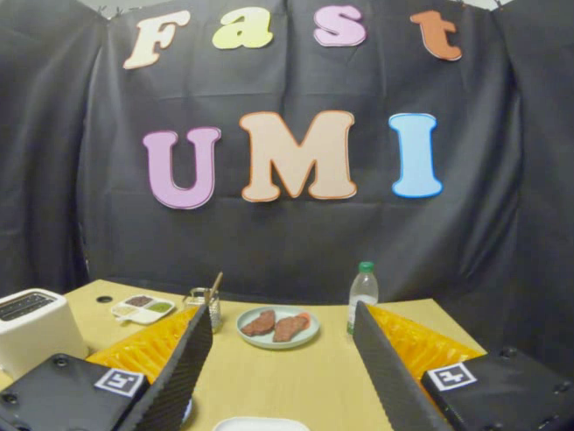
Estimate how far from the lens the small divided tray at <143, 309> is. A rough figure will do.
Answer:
694 mm
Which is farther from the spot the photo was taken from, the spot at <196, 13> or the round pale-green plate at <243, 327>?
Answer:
the spot at <196, 13>
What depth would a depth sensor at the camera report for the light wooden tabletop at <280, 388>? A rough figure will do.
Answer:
431 mm
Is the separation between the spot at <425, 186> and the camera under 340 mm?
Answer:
no
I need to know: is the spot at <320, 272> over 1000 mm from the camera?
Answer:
no
